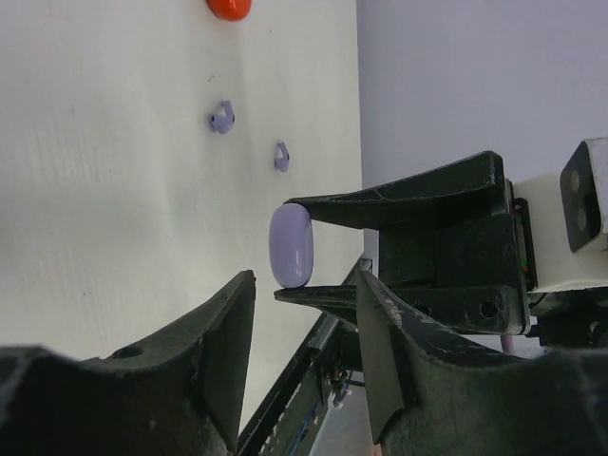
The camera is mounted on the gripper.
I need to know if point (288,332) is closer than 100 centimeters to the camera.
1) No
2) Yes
2)
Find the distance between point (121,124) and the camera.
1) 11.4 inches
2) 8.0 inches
2)
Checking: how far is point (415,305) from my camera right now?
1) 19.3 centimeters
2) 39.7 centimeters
1)
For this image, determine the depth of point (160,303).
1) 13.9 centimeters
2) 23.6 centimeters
2)
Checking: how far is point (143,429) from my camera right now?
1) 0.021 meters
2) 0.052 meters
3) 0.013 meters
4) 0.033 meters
2)
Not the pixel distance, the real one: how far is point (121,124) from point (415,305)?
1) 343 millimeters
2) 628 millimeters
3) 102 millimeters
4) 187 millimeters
4)
